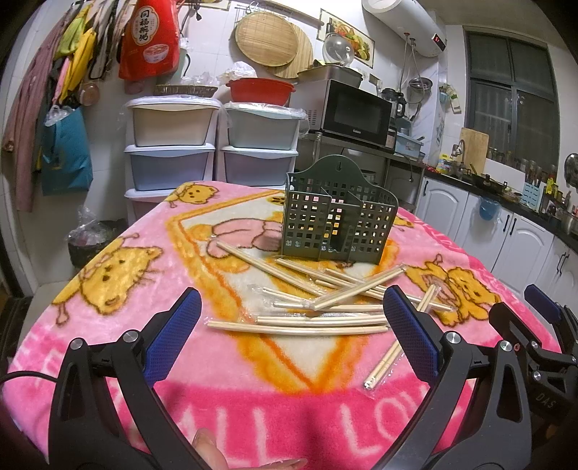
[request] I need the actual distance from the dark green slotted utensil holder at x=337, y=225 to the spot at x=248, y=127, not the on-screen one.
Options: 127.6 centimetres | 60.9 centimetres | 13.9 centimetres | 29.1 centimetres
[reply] 60.9 centimetres
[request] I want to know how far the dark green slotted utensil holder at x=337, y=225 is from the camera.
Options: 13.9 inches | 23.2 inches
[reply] 13.9 inches
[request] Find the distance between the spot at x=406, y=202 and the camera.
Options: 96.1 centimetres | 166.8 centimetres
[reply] 166.8 centimetres
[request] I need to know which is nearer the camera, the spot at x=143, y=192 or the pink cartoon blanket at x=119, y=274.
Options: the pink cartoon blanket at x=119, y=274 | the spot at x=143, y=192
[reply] the pink cartoon blanket at x=119, y=274
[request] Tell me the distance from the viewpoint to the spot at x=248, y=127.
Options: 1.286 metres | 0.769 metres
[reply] 0.769 metres
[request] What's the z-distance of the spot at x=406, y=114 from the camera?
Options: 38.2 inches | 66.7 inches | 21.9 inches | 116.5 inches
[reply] 66.7 inches
